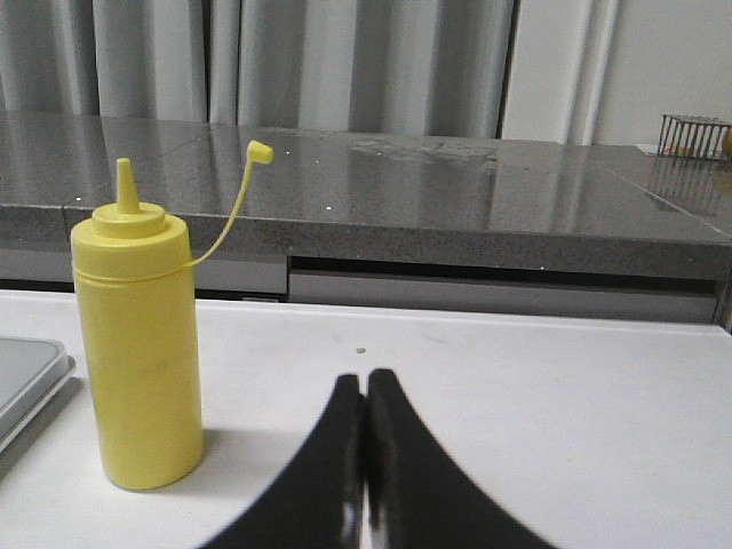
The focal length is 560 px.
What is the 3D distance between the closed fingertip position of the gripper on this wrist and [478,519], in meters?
0.05

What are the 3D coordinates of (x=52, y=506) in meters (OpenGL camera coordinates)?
(-0.183, -0.144, -0.334)

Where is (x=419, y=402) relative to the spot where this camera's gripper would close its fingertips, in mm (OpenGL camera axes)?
(42, -81, -334)

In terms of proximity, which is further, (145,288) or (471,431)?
(471,431)

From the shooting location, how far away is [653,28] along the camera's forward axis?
103.7 centimetres

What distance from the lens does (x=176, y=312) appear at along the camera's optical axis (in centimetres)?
32.0

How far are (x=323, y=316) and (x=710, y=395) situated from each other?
353 millimetres

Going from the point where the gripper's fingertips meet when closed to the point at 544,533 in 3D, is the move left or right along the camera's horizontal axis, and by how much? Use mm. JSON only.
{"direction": "right", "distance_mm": 104}

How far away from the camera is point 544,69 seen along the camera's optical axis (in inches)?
42.21

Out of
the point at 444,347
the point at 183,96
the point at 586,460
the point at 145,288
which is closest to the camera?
the point at 145,288

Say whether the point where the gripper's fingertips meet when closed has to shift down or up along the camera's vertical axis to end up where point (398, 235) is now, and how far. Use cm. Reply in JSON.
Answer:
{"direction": "up", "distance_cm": 5.8}

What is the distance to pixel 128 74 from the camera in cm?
112.4

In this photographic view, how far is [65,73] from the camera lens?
1.12m

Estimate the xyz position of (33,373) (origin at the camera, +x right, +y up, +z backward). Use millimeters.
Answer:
(-230, -78, -397)

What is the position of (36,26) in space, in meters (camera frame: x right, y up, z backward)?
(-0.634, 0.455, -1.101)

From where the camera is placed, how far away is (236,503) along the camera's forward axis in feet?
1.13

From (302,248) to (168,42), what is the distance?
0.72 meters

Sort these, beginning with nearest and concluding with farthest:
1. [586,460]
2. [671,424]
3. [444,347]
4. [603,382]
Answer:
[586,460] → [671,424] → [603,382] → [444,347]

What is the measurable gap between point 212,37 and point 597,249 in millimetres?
850

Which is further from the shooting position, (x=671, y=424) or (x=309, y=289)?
(x=309, y=289)

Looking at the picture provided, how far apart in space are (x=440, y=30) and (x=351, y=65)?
0.589 feet

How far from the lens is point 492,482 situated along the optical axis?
1.221 feet

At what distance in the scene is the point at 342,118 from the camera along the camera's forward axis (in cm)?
113.1

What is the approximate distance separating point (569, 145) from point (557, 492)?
0.85 m

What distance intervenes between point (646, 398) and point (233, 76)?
93.1 cm

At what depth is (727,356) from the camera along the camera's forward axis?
54.1 cm

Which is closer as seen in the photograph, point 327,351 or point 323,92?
point 327,351
